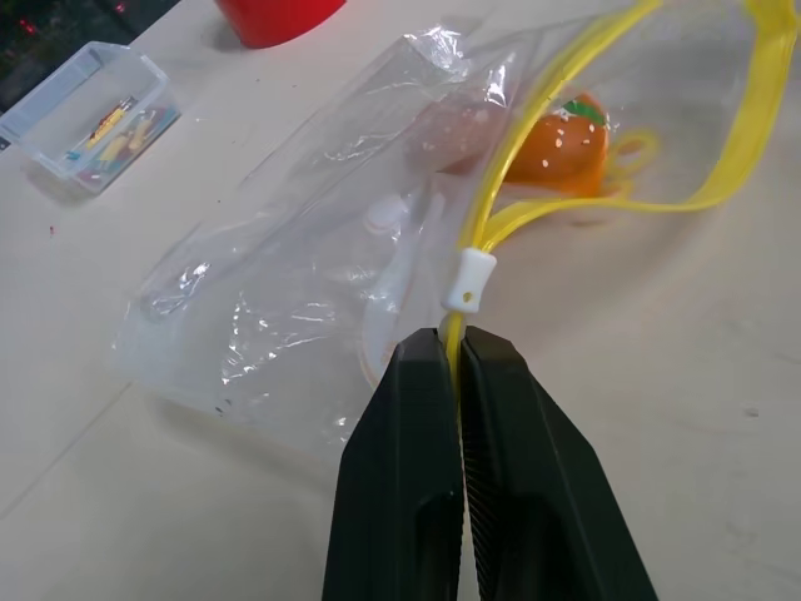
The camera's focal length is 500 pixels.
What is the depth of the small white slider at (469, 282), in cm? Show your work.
True span ≈ 1.1 cm
Endpoints: (460, 311), (481, 251)
Apparent span = √((481 - 460)² + (311 - 251)²) = 64 px
Depth = focal length · true span / apparent span = 500 · 1.1 / 64 = 8.6 cm
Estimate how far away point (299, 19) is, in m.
0.35
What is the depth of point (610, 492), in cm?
6.1
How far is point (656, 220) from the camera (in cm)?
15.6
